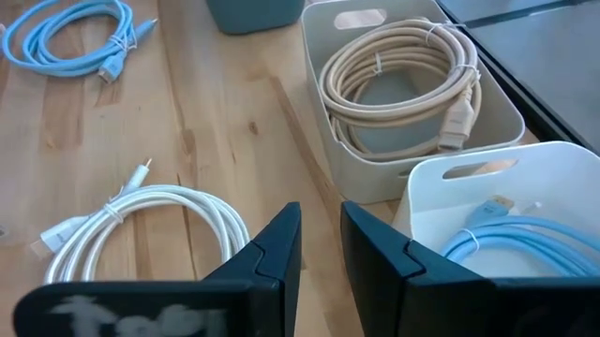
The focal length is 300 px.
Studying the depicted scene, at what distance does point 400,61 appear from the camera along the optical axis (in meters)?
0.310

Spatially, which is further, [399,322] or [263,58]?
[263,58]

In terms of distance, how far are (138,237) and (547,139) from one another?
404mm

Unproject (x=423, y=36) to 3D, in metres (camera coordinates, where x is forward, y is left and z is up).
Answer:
(0.281, -0.116, 0.122)

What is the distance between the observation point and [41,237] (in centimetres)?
24.2

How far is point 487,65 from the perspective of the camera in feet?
1.153

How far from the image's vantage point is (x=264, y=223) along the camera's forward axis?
272 millimetres

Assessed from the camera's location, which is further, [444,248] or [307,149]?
[307,149]

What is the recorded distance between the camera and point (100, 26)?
1.368ft

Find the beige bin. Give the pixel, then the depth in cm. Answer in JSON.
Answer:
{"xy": [361, 176], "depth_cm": 23.1}

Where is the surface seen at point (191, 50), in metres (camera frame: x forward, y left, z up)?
(0.392, 0.137, 0.153)

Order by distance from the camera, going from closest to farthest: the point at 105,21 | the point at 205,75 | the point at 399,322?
the point at 399,322, the point at 205,75, the point at 105,21

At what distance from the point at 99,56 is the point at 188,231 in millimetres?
256

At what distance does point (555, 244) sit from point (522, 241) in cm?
2.0

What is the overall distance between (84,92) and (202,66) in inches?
5.48

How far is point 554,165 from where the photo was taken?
0.225 metres

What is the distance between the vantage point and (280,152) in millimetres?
311

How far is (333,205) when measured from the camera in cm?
27.9
